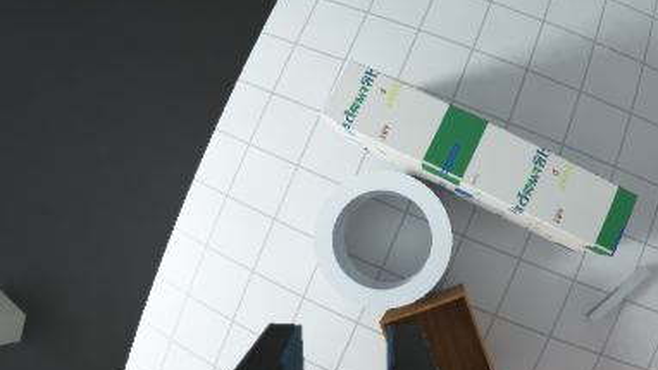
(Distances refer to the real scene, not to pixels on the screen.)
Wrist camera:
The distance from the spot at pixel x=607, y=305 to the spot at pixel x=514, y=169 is 17.6 cm.
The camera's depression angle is 75 deg.
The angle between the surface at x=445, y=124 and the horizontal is 0 deg.
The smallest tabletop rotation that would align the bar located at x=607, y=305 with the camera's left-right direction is 36 deg.
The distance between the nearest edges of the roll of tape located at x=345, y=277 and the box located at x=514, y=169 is 0.6 cm.
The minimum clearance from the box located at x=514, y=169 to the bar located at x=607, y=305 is 5.6 cm.
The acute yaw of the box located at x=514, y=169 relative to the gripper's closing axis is 28 deg.
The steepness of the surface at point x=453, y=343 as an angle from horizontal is 0 deg.
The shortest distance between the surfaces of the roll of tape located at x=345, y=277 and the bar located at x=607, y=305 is 13.3 cm.
